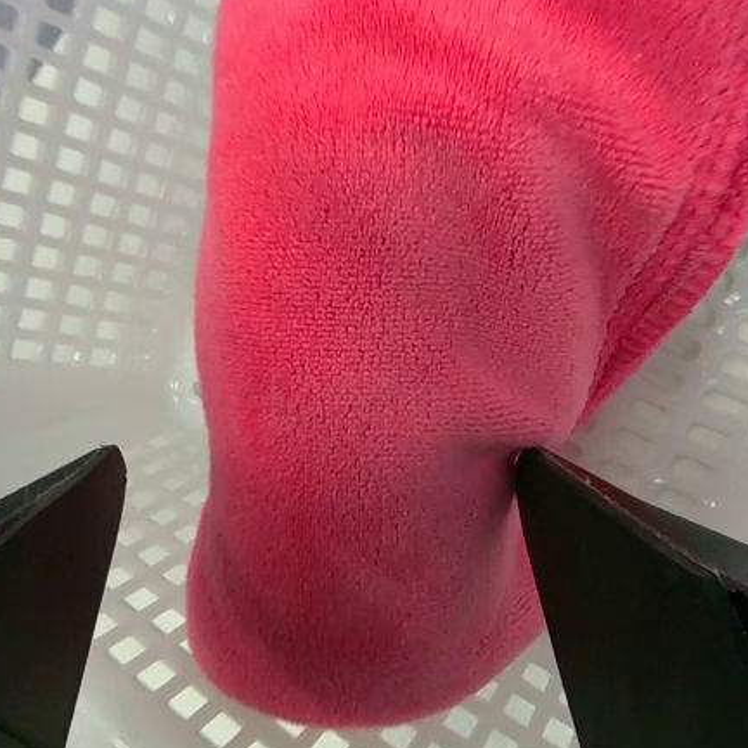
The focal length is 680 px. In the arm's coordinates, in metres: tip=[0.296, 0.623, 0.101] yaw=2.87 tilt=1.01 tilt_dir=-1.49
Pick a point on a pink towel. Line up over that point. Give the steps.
Pink towel: at (490, 163)
Going straight down, the gripper lands at: (319, 463)
Gap right in the image ≈ 0.045 m
Gap up in the image ≈ 0.051 m
Image right, in the arm's axes = (cos(yaw), sin(yaw)) = (cos(2.87), sin(2.87)) = (-0.963, 0.268)
Image up, in the arm's axes = (-sin(yaw), cos(yaw)) = (-0.268, -0.963)
Move = gap right · image right + gap up · image up = 0.045 · (-0.963, 0.268) + 0.051 · (-0.268, -0.963) = (-0.057, -0.037) m
Target = tip + move = (0.296, 0.623) + (-0.057, -0.037) = (0.239, 0.586) m
Length of the move = √((-0.057)² + (-0.037)²) = 0.068 m
Lined up to begin with (within 0.02 m)? 0.068 ≥ 0.02, so no
